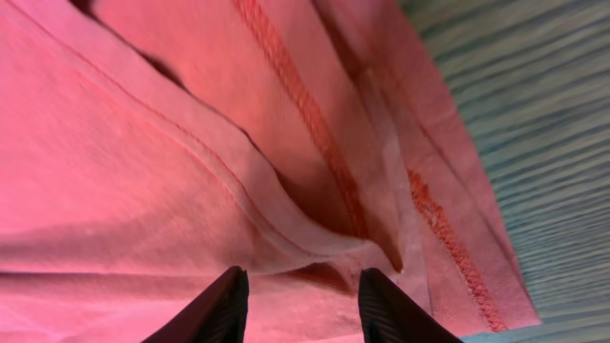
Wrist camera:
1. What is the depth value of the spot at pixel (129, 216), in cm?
about 11.8 centimeters
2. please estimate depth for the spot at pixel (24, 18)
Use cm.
about 9.1 centimeters
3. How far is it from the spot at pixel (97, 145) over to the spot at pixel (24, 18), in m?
about 0.041 meters
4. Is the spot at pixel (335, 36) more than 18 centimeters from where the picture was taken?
no
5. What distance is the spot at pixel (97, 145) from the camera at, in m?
about 0.106 meters
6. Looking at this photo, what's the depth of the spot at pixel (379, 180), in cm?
about 11.4 centimeters
